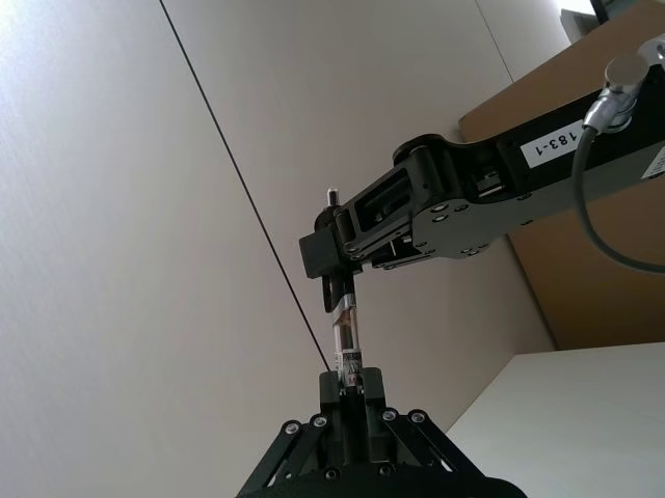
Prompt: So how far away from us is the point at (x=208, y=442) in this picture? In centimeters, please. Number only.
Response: 46.4

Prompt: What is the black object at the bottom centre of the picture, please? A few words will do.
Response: A robot gripper with two jaws

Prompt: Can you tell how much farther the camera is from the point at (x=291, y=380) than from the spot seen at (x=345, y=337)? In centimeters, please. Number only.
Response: 36.8

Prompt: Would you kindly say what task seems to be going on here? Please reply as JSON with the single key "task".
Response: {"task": "holding a slim, partly clear object between a gripper's jaws and the end of another robot arm, possibly to hand it over"}

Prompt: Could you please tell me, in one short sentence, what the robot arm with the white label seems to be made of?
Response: It seems to be made mostly of black and grey metal.

